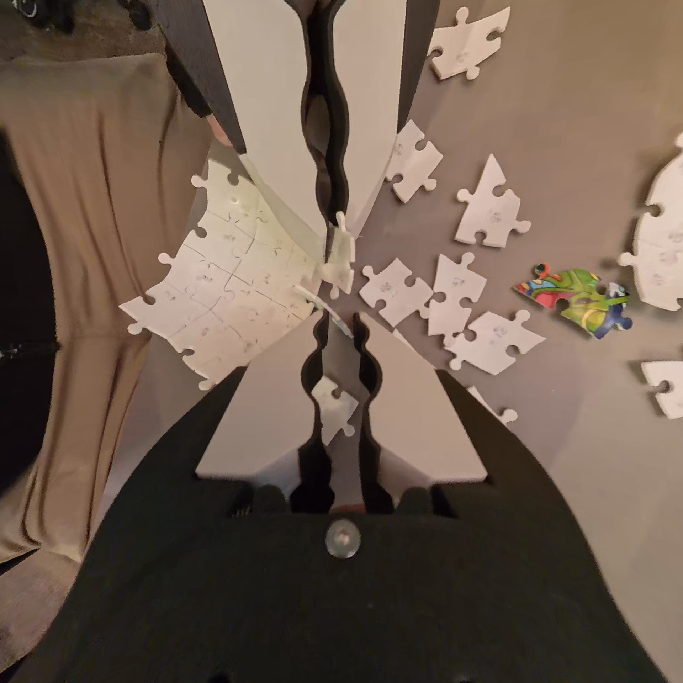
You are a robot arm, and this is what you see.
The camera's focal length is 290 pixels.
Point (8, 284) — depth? approx. 20.2 centimetres
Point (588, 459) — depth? approx. 13.0 centimetres
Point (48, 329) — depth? approx. 21.9 centimetres
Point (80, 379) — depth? approx. 24.0 centimetres
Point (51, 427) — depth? approx. 22.8 centimetres
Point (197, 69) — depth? approx. 8.3 centimetres
